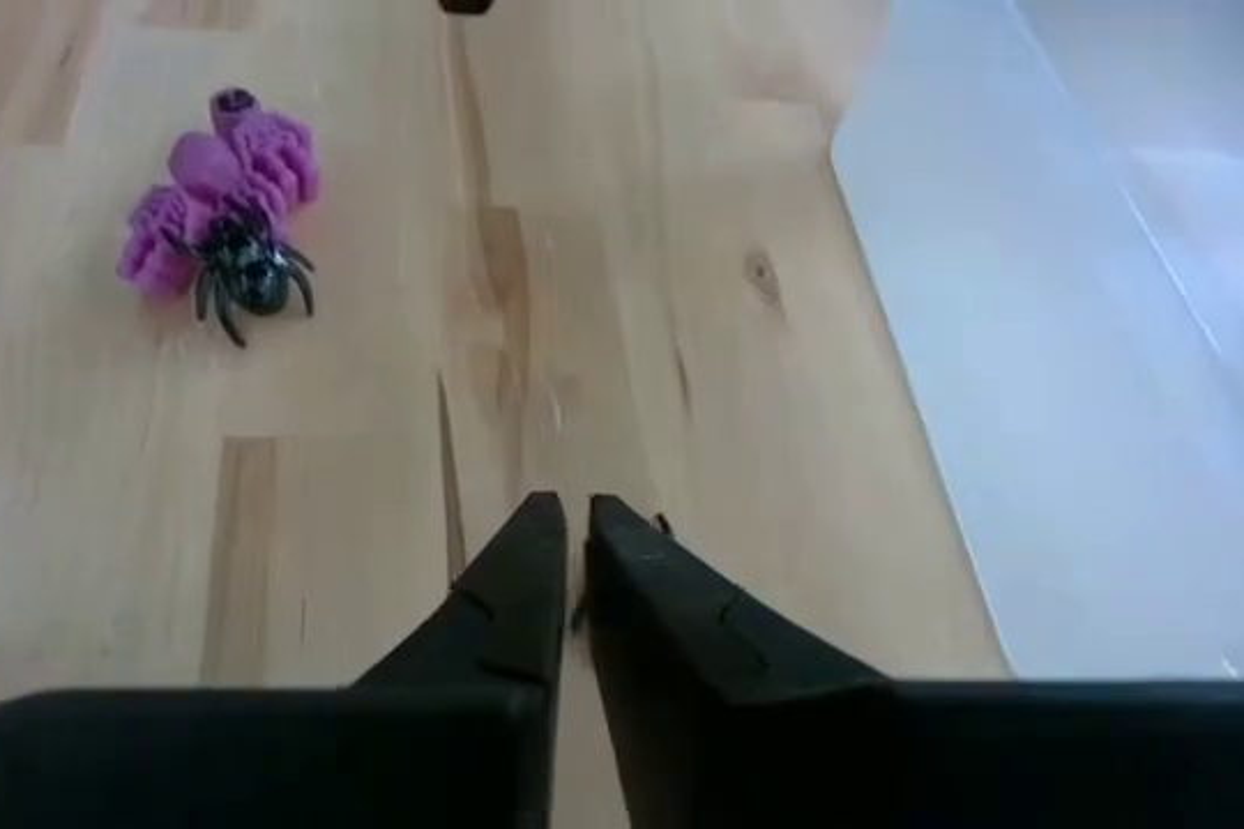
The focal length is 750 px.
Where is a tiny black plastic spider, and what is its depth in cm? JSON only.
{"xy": [252, 263], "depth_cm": 15.7}
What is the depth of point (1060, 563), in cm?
16.2
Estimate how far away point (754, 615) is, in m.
0.07
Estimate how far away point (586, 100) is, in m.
0.21
